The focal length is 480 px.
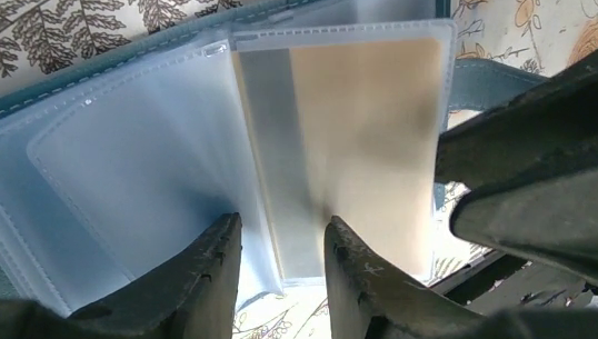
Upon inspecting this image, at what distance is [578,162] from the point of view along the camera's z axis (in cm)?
10.6

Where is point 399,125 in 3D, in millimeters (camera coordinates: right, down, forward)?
(28, -12, 134)

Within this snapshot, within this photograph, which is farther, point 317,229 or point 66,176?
point 317,229

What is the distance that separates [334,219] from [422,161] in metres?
0.031

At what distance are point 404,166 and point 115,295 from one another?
90mm

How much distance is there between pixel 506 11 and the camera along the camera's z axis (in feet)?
0.644

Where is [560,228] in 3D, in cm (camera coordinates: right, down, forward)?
(6.2, 1.4, 11.4)

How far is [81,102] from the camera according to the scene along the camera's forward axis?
0.110 m

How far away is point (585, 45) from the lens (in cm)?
24.9

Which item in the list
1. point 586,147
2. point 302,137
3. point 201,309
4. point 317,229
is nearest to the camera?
point 201,309

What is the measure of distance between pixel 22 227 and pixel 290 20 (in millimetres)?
87

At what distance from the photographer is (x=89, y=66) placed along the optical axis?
0.109 meters

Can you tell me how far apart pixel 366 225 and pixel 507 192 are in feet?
0.177

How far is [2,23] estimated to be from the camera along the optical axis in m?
0.096

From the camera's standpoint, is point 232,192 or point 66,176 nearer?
point 66,176

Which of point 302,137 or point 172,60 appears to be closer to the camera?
point 172,60

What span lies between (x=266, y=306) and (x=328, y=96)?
92 mm

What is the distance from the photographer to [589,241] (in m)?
0.116

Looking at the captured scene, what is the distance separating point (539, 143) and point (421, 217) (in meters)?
0.041

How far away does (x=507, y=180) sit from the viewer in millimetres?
113

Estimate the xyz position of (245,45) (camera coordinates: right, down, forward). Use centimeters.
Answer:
(-1.4, -3.3, 12.5)

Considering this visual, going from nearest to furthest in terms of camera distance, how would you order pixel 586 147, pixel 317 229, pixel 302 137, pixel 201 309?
pixel 201 309
pixel 586 147
pixel 302 137
pixel 317 229

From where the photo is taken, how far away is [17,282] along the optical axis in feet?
0.395
